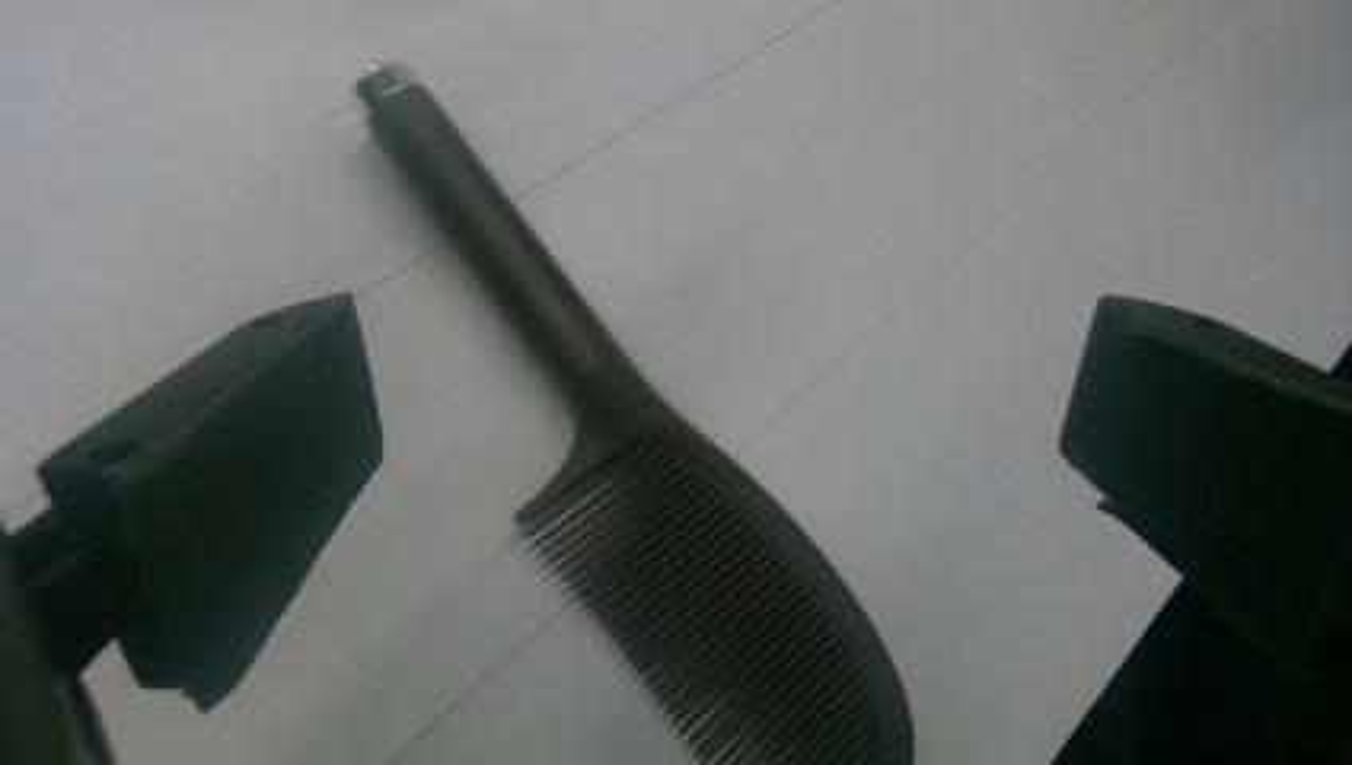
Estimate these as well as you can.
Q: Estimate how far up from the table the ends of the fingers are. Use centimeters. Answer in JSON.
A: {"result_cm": 7.3}
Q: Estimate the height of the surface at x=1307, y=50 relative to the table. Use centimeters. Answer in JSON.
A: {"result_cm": 0.0}
